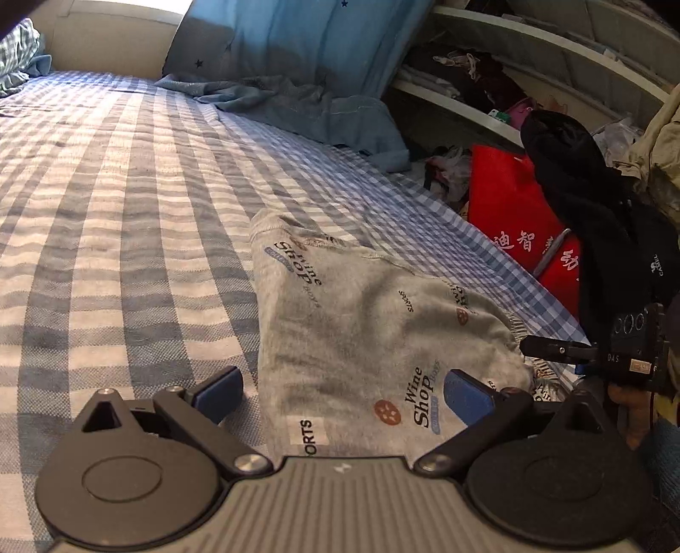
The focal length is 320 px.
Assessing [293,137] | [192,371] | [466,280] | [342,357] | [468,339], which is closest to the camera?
[192,371]

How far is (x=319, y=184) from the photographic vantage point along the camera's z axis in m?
0.51

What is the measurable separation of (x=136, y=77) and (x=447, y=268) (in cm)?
119.0

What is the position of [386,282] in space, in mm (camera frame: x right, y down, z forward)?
(31, -10, 231)

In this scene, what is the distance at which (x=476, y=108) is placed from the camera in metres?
1.01

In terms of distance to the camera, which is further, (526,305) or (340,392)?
(526,305)

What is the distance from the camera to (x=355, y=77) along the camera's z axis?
1.18m

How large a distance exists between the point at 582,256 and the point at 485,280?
23.6cm

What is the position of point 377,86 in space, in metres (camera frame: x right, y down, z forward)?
(0.145, -0.902, 1.146)

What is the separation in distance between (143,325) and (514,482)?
0.17m

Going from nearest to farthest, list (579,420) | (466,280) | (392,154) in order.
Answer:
(579,420), (466,280), (392,154)

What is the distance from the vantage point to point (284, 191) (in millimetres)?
404

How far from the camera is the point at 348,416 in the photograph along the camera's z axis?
0.14m

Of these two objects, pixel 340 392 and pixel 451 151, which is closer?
pixel 340 392

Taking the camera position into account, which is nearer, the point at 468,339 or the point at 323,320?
the point at 323,320

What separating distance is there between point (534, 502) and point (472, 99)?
135.1cm

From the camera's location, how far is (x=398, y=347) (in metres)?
0.20

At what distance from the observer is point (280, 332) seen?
15.5 centimetres

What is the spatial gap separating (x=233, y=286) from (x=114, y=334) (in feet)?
0.29

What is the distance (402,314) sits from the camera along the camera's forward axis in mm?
215

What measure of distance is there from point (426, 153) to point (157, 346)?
1.26 metres

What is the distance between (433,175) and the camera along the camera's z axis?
106.0cm

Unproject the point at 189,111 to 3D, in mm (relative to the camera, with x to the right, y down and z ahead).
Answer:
(-357, -425, 575)
